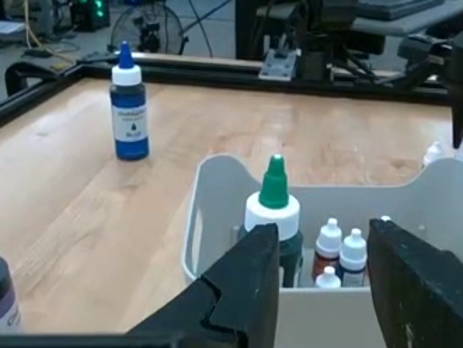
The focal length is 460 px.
(1) If the image were rotated 180 degrees, which side of the green-tipped bottle at (271,205) would the blue-topped bottle at (128,90) be on, right or left?
Solution: right
(2) If I drag the blue-topped bottle at (128,90) straight away from the green-tipped bottle at (271,205), which way does it move in the image, left or right?
Solution: left
(3) Would the green-tipped bottle at (271,205) need a longer hook than the blue-topped bottle at (128,90) to pull it in to the camera?
Solution: no
(4) With only the camera's flash as light, would the green-tipped bottle at (271,205) receive more flash light than the blue-topped bottle at (128,90)?
Solution: yes
(5) Viewing this photo on a small screen that starts at the top and scrolls down, which of the blue-topped bottle at (128,90) or the green-tipped bottle at (271,205) comes into view first?
Solution: the blue-topped bottle
